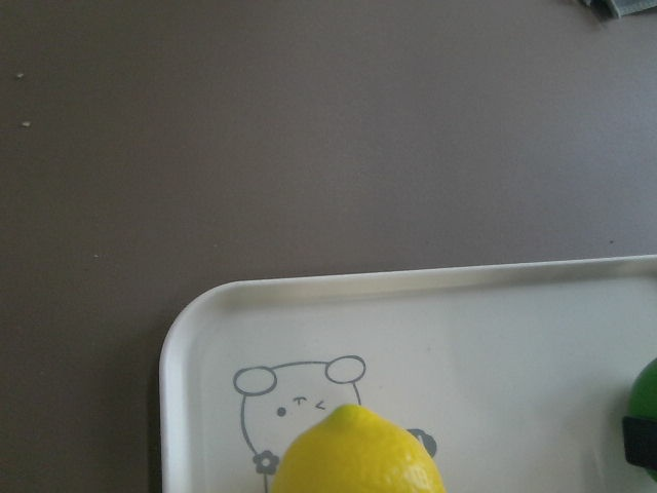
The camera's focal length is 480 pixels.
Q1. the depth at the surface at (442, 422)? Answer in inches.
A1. about 8.8 inches

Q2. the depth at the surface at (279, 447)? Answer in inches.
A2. about 8.0 inches

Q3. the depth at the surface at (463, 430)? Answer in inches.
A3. about 8.9 inches

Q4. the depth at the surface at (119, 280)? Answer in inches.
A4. about 8.2 inches

